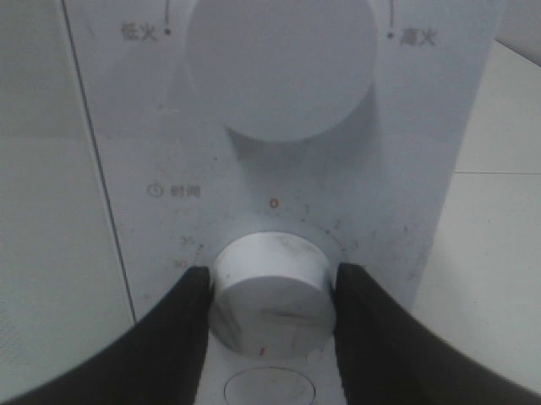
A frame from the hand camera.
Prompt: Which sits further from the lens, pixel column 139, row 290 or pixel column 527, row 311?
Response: The more distant is pixel column 527, row 311.

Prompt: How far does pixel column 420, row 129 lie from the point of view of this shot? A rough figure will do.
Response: Estimated at 10 cm.

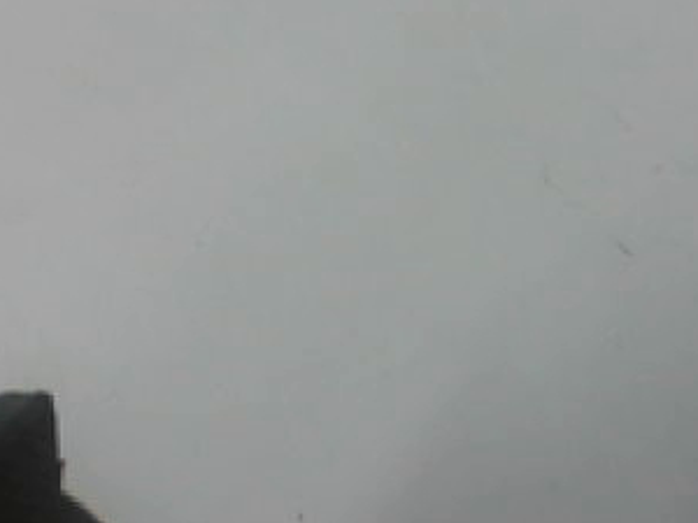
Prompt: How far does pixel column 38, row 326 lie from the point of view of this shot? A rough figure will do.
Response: Estimated at 32 cm.

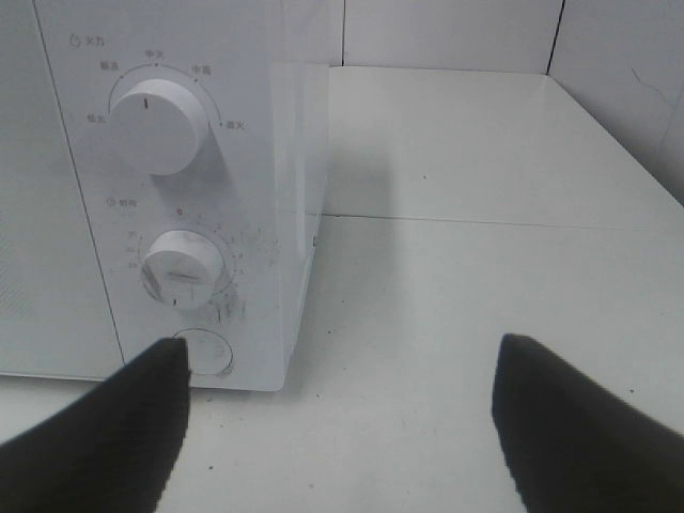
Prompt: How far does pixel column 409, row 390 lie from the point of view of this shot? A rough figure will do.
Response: Estimated at 34 cm.

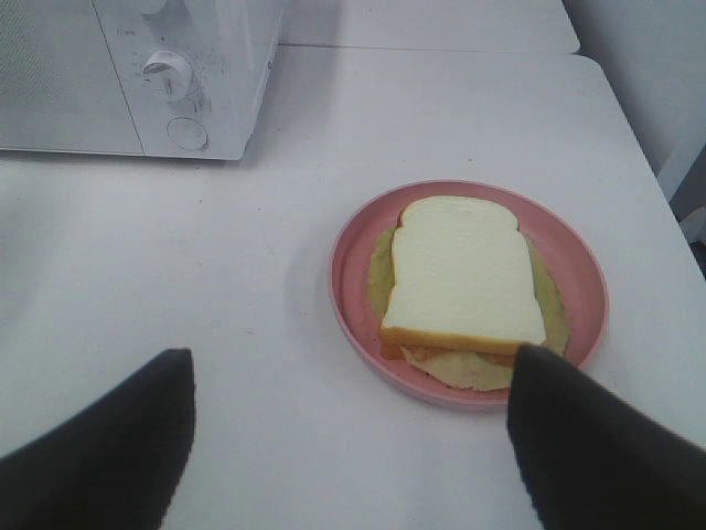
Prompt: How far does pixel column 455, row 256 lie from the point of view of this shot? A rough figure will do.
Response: Estimated at 40 cm.

